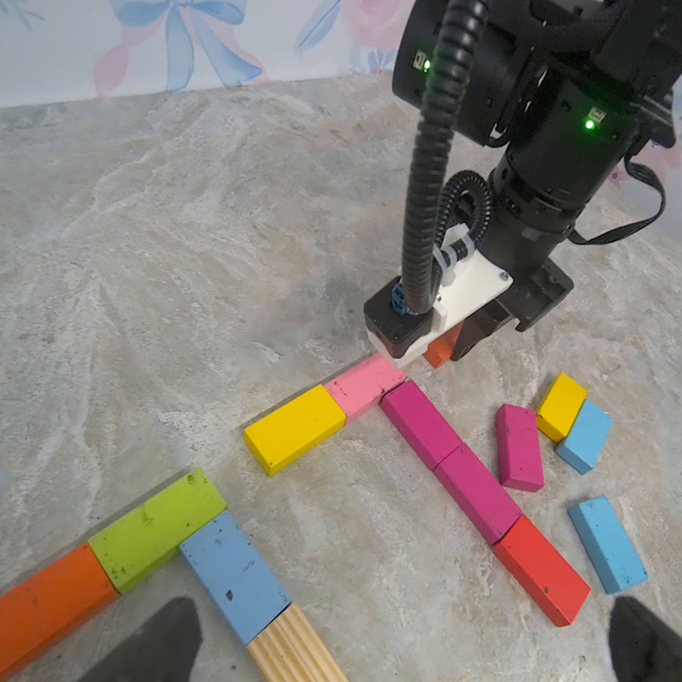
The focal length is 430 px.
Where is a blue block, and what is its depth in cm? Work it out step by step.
Position in the image: (250, 596)
Endpoints: (203, 526), (268, 624)
Size in pixels = sqrt((268 - 203)**2 + (624 - 526)**2) = 118 px
Actual size ~ 6.0 cm
Distance = focal length * actual size / size in pixels = 430 * 6.0 / 118 = 21.9 cm
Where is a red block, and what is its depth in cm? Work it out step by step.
Position in the image: (550, 580)
Endpoints: (525, 588), (561, 556)
Size in pixels = sqrt((561 - 525)**2 + (588 - 556)**2) = 48 px
Actual size ~ 3.2 cm
Distance = focal length * actual size / size in pixels = 430 * 3.2 / 48 = 28.7 cm
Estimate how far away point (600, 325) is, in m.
0.457
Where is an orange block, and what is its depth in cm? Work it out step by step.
Position in the image: (6, 636)
Endpoints: (5, 594), (43, 652)
Size in pixels = sqrt((43 - 5)**2 + (652 - 594)**2) = 69 px
Actual size ~ 3.1 cm
Distance = focal length * actual size / size in pixels = 430 * 3.1 / 69 = 19.3 cm
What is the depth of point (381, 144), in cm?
52.0
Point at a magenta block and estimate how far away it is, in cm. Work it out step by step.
Position in the image: (515, 419)
Endpoints: (517, 406), (522, 490)
Size in pixels = sqrt((522 - 517)**2 + (490 - 406)**2) = 84 px
Actual size ~ 6.2 cm
Distance = focal length * actual size / size in pixels = 430 * 6.2 / 84 = 31.7 cm
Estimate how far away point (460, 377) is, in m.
0.364
